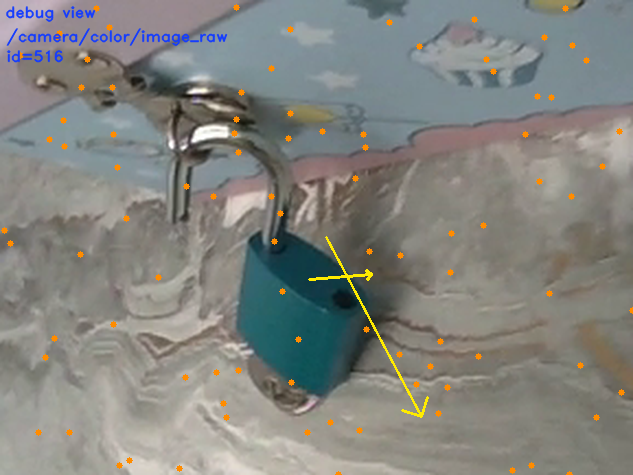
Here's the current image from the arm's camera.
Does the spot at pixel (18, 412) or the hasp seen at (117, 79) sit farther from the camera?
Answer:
the spot at pixel (18, 412)
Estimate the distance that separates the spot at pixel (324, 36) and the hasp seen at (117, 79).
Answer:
3.5 centimeters
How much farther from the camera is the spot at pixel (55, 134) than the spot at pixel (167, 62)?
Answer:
4.3 centimeters
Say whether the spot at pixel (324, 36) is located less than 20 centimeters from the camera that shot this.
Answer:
yes
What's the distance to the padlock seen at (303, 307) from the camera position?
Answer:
14.7 centimeters
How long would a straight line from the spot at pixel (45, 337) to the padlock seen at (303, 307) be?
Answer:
17.8 centimeters
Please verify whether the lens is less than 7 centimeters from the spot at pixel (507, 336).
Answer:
no
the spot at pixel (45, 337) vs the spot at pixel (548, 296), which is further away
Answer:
the spot at pixel (45, 337)
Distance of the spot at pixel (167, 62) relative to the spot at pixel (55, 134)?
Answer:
5.1 centimeters
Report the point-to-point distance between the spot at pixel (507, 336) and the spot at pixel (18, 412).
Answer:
22.3 centimeters
